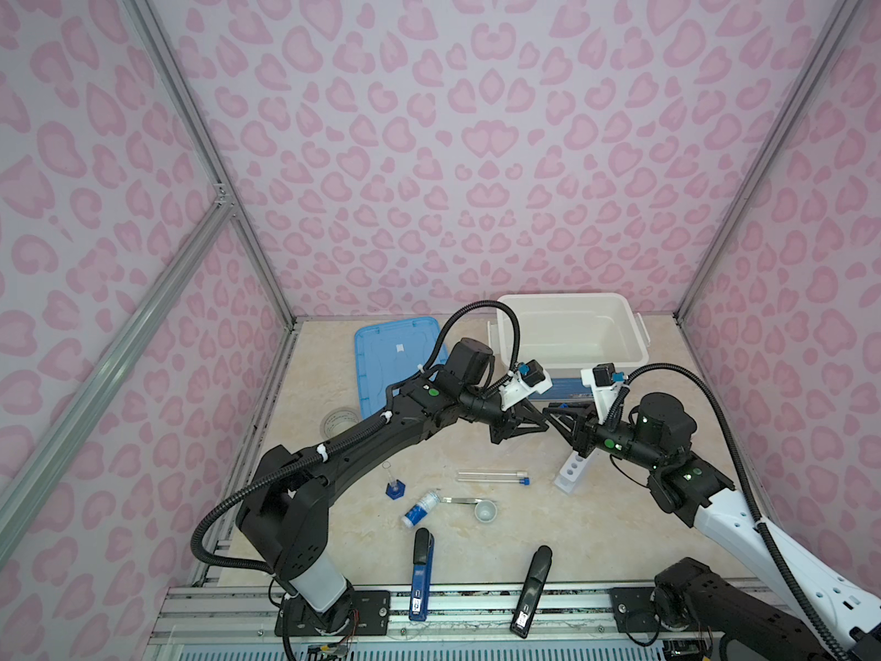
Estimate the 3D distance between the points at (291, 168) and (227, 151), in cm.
12.9
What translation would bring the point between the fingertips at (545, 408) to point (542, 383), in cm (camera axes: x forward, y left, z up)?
-7.2, 2.0, 5.1
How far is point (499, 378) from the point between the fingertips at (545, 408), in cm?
13.6
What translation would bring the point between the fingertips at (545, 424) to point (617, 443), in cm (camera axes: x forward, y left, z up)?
-9.9, -9.3, -1.3
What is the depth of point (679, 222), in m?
1.040
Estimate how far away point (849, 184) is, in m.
0.736
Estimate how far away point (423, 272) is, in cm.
114.6
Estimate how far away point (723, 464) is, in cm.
92.1
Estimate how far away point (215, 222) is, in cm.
86.8
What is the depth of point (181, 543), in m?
0.809
